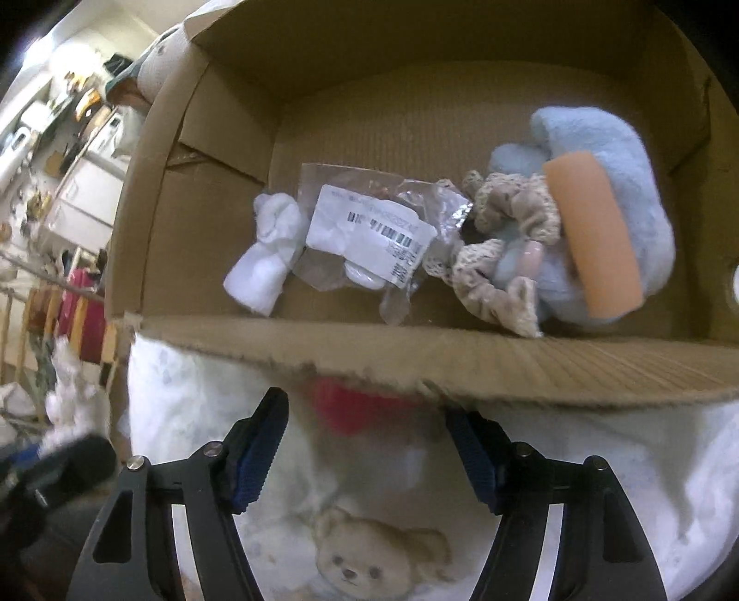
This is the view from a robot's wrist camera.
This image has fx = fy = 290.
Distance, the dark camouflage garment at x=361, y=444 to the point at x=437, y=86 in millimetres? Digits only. Can't see any dark camouflage garment
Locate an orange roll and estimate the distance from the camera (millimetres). x=591, y=231, 62 mm
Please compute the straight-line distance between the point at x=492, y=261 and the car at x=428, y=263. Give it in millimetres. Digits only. Not in view
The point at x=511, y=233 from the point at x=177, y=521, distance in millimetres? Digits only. 289
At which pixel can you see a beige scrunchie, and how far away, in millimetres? x=475, y=265, 90 mm
